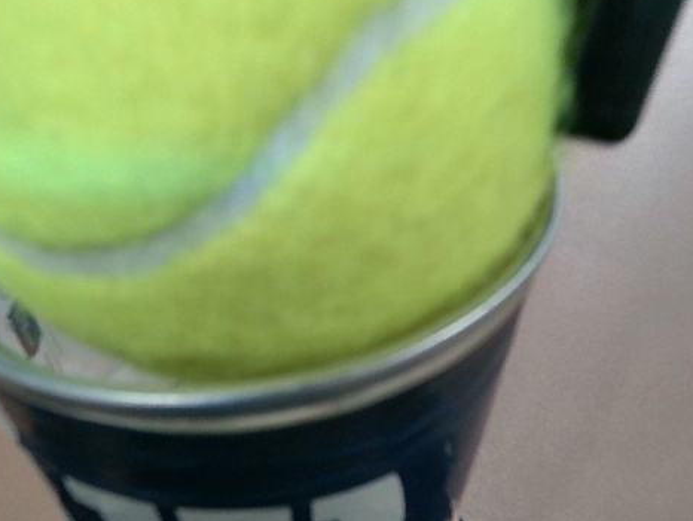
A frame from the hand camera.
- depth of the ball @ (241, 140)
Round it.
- 5 centimetres.
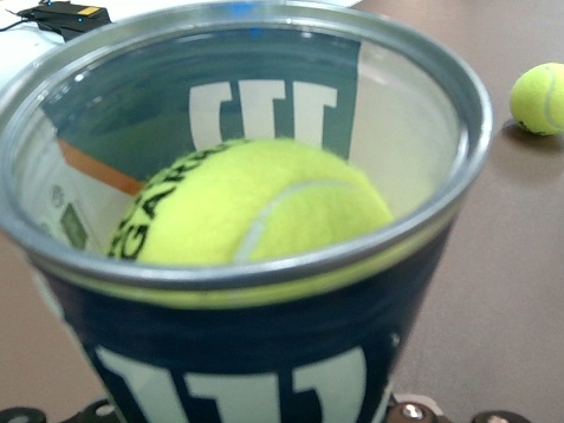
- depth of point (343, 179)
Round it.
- 10 centimetres.
